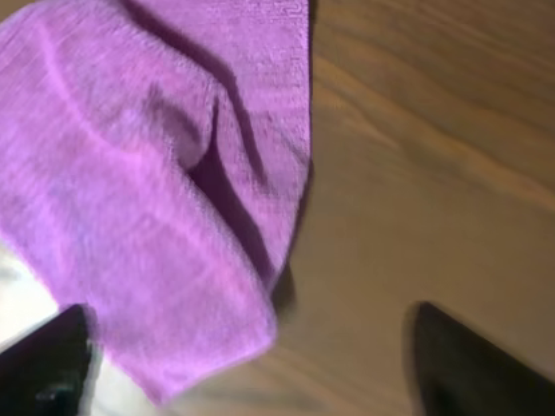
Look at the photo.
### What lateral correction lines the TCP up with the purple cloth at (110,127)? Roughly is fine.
9 cm to the left

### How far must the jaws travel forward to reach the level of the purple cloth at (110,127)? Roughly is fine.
20 cm

